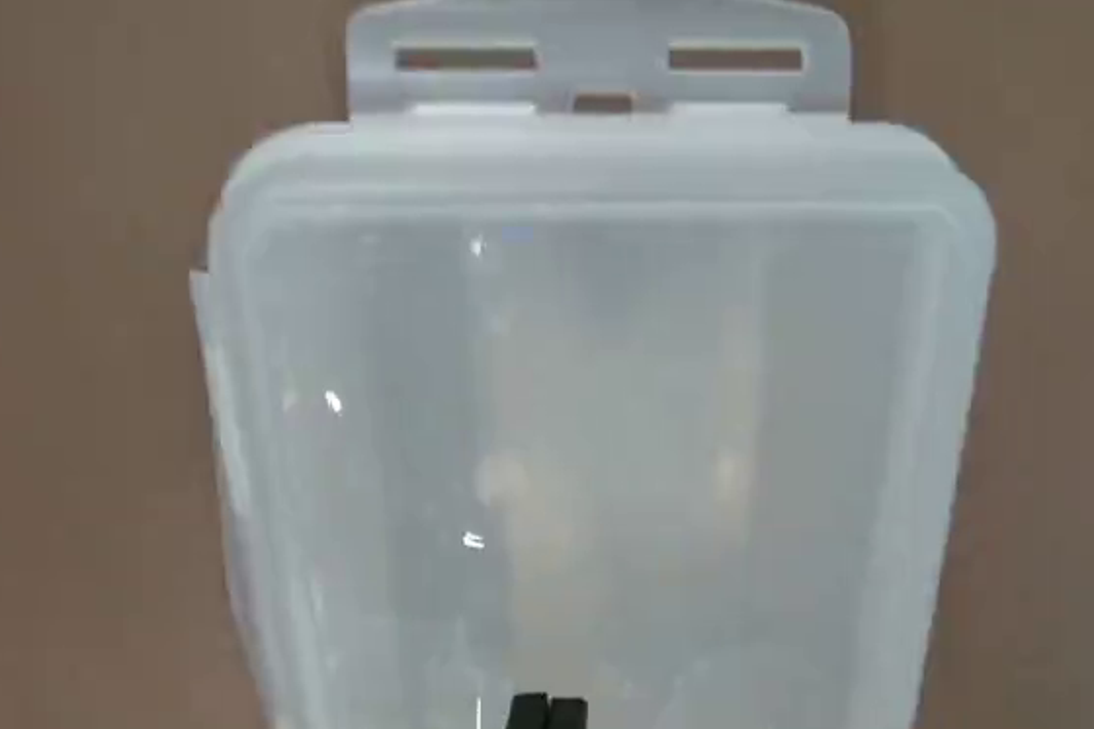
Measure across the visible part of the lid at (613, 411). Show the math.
Actual span ≈ 25.4 cm
Opposite edges: (205, 368), (959, 449)
Span in pixels = √((959 − 205)² + (449 − 368)²) = 758 px
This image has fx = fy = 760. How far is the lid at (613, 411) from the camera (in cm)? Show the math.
Distance from the camera = focal length × actual span / span in pixels = 760 × 25.4 / 758 = 25.5 cm
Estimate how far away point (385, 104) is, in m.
0.24
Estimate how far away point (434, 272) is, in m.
0.23
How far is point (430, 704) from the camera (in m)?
0.28
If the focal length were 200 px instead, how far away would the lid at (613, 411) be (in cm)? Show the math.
Distance from the camera = focal length × actual span / span in pixels = 200 × 25.4 / 758 = 6.7 cm
